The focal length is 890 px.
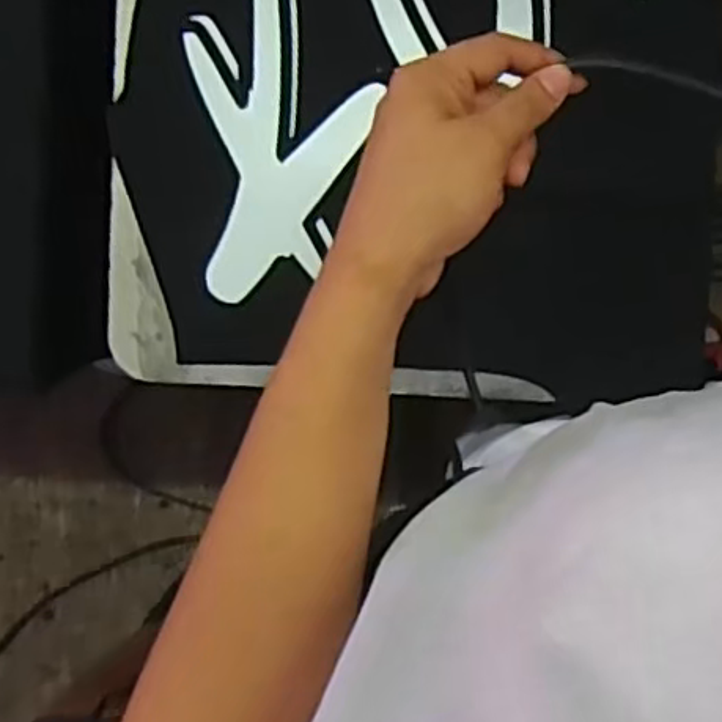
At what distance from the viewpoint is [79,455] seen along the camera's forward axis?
1476 mm

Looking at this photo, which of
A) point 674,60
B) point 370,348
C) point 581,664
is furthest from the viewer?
point 674,60

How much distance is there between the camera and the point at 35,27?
0.654 m

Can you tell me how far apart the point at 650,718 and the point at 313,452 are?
0.581 ft

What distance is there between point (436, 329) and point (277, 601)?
35.7 centimetres

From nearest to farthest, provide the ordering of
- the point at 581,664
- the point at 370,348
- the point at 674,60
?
the point at 581,664 < the point at 370,348 < the point at 674,60

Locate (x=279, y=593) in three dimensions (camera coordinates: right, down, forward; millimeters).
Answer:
(-29, 89, 359)

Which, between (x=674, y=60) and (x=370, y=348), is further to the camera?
(x=674, y=60)

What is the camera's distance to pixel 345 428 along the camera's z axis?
37.1 cm

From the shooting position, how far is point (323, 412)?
0.366 m

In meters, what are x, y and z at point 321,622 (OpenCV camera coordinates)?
(-0.013, 0.104, 0.369)

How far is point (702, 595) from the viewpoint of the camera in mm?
250

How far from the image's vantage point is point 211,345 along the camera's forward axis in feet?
2.093

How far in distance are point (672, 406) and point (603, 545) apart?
0.115m

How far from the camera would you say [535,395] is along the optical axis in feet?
1.941

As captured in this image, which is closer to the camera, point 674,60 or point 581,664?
point 581,664

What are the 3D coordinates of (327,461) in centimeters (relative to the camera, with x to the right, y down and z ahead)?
(-1.1, 4.0, 36.6)

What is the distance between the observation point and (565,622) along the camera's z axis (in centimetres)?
26.8

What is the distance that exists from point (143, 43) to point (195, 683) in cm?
43.8

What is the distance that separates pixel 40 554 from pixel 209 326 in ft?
3.442

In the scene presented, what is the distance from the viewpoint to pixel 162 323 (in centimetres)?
64.5

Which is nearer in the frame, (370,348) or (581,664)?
(581,664)

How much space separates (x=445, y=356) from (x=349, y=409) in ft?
1.068
